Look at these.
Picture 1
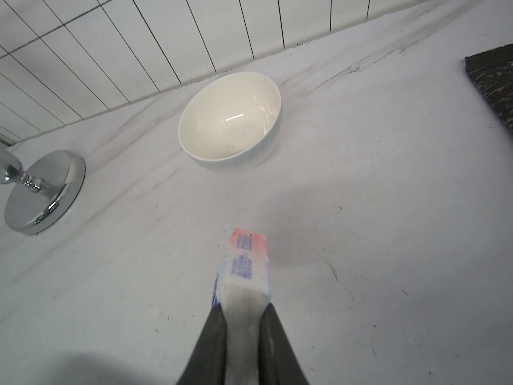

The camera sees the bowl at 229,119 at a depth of 30.6 centimeters.
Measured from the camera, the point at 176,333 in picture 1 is 20.7 centimeters away.
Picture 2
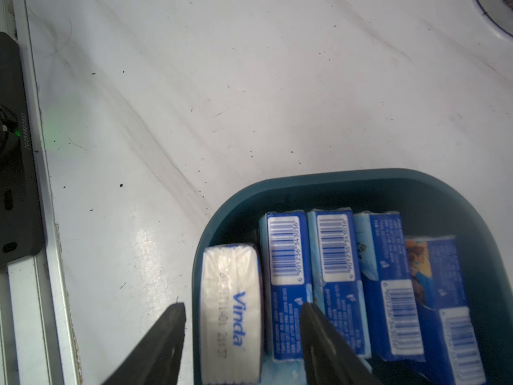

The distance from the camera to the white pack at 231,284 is 9.6 centimeters.
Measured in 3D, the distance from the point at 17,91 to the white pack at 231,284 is 25.3 centimeters.
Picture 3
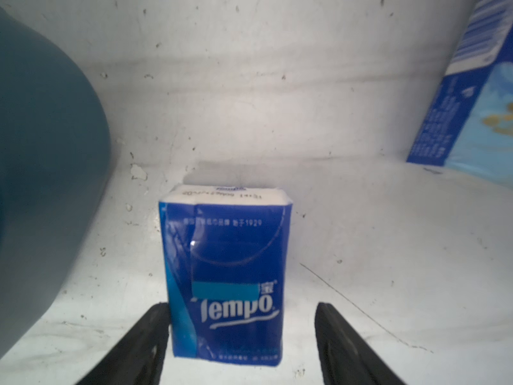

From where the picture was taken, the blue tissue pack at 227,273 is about 8.2 centimeters away.
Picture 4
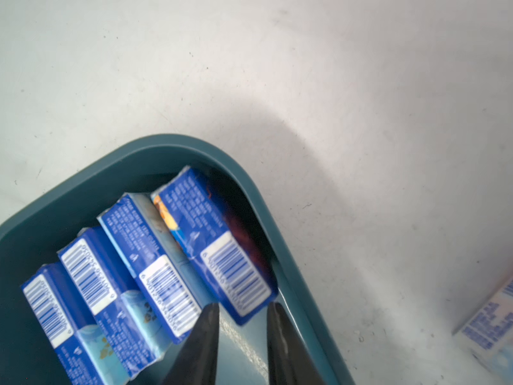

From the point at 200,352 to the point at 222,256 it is 4.2 centimeters.
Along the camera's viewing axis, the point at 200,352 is 6.6 centimeters out.
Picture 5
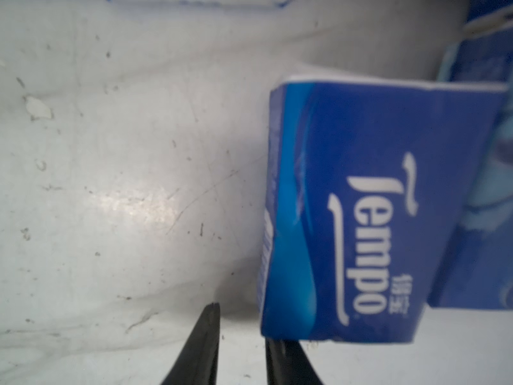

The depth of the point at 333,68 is 7.2 centimeters.
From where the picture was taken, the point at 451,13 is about 7.0 centimeters away.
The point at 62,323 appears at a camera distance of 9.5 centimeters.
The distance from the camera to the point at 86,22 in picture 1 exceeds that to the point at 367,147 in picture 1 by 10.7 centimeters.
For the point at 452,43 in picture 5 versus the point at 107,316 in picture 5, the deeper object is the point at 107,316 in picture 5.
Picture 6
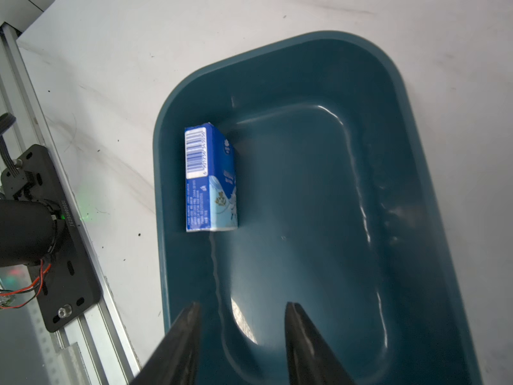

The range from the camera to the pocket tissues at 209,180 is 15.4 centimeters.
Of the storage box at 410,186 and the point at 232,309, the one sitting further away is the point at 232,309.
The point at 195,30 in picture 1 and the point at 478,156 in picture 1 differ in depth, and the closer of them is the point at 478,156 in picture 1.
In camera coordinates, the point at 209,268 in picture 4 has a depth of 10.4 centimeters.
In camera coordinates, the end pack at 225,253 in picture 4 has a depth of 10.4 centimeters.
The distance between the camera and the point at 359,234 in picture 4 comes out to 14.8 centimeters.
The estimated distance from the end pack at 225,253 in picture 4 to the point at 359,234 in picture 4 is 9.4 centimeters.
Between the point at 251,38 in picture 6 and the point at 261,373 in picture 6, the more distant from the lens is the point at 251,38 in picture 6.
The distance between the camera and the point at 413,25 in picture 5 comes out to 7.0 centimeters.
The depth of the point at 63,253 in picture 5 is 8.5 centimeters.
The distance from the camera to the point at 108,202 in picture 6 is 23.0 centimeters.
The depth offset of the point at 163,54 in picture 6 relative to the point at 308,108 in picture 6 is 3.9 centimeters.
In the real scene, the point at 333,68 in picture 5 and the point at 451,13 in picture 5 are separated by 3.7 centimeters, point to point.
